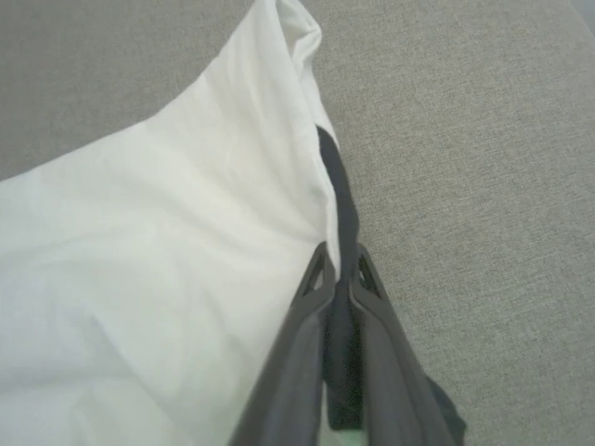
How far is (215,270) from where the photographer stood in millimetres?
191

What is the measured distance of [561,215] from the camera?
146mm

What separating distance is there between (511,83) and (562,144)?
1.89 inches

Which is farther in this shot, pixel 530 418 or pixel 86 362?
pixel 86 362

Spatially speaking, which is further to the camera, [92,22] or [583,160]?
[92,22]

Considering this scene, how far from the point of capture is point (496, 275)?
0.146 meters

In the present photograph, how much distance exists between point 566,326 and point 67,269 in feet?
0.969

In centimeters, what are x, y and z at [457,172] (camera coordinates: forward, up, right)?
(16.4, 2.8, 9.0)

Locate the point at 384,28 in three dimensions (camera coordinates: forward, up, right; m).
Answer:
(0.202, 0.134, 0.060)

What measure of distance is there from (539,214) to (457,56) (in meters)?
0.113

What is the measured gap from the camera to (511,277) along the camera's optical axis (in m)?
0.144

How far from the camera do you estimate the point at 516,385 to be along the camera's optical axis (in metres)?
0.131

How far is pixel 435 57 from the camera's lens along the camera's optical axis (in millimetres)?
189

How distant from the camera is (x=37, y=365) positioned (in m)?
0.196

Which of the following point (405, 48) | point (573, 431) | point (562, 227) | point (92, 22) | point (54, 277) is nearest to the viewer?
point (573, 431)

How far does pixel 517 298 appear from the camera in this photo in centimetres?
14.1

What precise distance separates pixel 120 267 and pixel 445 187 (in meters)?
0.212

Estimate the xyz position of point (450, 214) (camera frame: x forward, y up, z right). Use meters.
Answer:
(0.159, 0.004, 0.084)

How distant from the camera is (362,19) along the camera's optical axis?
0.206m

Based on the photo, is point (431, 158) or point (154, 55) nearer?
point (431, 158)

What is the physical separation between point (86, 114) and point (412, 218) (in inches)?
8.86

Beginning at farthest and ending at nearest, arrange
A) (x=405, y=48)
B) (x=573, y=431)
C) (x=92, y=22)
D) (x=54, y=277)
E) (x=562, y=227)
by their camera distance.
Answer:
(x=92, y=22)
(x=54, y=277)
(x=405, y=48)
(x=562, y=227)
(x=573, y=431)

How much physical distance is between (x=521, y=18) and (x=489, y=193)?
129 mm
